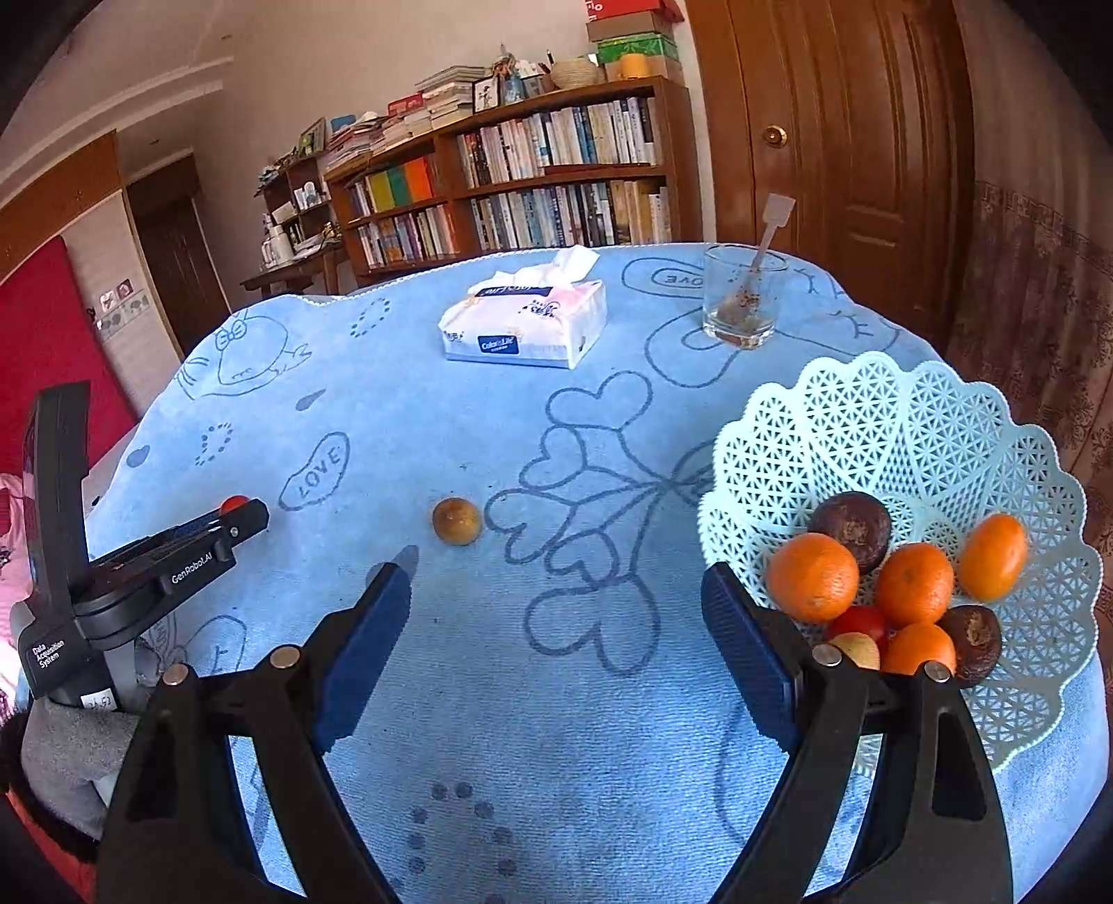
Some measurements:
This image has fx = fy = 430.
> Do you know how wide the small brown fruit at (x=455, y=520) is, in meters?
~0.028m
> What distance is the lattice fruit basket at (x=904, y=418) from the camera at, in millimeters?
~183mm
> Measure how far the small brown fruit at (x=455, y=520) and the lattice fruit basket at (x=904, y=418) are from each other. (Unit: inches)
~10.2in
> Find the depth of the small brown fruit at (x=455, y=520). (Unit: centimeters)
~21.3cm
